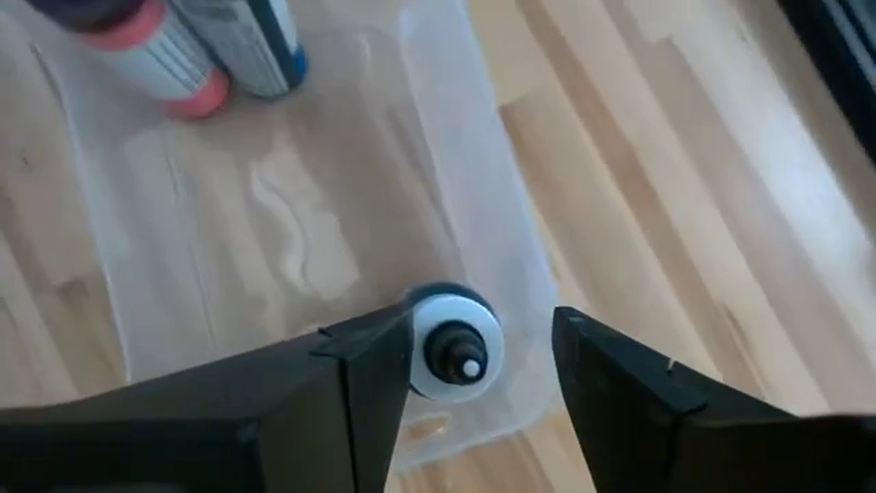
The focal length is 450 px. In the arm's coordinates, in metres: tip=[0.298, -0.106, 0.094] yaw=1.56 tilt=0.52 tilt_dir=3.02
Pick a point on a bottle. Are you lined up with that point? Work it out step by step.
Bottle: pixel (132, 32)
Spot straight below the gripper: (455, 320)
Error right in the image ≈ -0.108 m
Error up in the image ≈ 0.088 m
Image right, in the arm's axes = (cos(yaw), sin(yaw)) = (cos(1.56), sin(1.56)) = (0.011, 1.000)
Image up, in the arm's axes = (-sin(yaw), cos(yaw)) = (-1.000, 0.011)
Move = error right · image right + error up · image up = -0.108 · (0.011, 1.000) + 0.088 · (-1.000, 0.011) = (-0.089, -0.107) m
Target = tip + move = (0.298, -0.106) + (-0.089, -0.107) = (0.209, -0.213) m
Length of the move = √((-0.089)² + (-0.107)²) = 0.139 m
Lined up (within 0.02 m)? 0.139 ≥ 0.02, so no
